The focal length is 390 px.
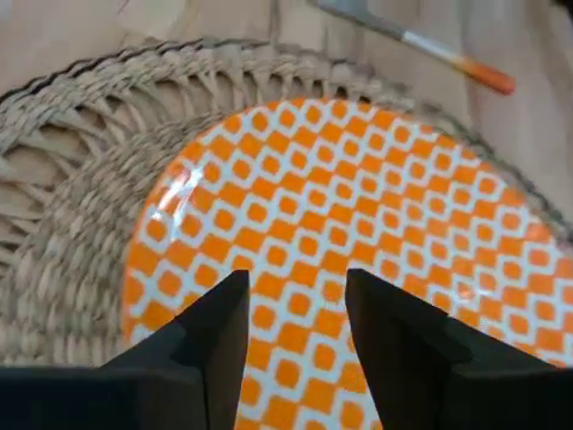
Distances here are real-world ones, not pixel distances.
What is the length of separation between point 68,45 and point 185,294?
179 mm

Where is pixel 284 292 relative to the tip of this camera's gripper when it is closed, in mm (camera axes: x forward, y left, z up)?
(56, 4, -13)

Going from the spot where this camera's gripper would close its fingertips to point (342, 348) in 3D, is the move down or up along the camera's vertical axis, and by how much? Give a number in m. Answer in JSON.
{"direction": "down", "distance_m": 0.035}

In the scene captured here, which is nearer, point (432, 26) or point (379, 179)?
point (379, 179)

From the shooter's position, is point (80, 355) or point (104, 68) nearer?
point (80, 355)

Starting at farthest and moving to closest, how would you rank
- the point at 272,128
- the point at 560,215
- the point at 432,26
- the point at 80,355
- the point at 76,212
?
the point at 432,26, the point at 560,215, the point at 272,128, the point at 76,212, the point at 80,355

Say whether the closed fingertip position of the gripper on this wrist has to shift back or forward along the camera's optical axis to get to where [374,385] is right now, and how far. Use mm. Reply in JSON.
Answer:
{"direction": "back", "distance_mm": 22}

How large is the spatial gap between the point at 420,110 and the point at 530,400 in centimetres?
25.7

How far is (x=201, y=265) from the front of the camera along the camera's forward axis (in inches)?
6.22

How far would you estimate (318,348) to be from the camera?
158 mm

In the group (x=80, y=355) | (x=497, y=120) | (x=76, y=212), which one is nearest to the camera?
(x=80, y=355)

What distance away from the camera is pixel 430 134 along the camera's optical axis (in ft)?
0.751

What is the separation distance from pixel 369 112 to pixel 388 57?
4.44 inches

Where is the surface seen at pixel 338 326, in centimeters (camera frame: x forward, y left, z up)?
(16.5, -2.2, -4.7)

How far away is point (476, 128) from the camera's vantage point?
0.292 m

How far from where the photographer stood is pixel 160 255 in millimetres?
148

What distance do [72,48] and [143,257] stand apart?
0.530 ft

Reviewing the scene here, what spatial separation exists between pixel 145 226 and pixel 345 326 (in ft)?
0.305

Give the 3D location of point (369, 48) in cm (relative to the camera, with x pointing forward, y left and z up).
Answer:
(31.0, -6.5, 13.1)

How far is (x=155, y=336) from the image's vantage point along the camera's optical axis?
0.065 m

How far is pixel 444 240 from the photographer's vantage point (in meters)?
0.208

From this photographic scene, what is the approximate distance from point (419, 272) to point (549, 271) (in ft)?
0.235

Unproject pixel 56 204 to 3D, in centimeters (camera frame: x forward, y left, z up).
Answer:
(16.9, 10.4, 0.5)

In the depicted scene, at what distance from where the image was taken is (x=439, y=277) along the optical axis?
194 mm

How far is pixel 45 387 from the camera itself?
33 millimetres

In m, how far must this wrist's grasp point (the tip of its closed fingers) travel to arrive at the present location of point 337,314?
0.065

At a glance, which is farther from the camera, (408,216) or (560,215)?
(560,215)
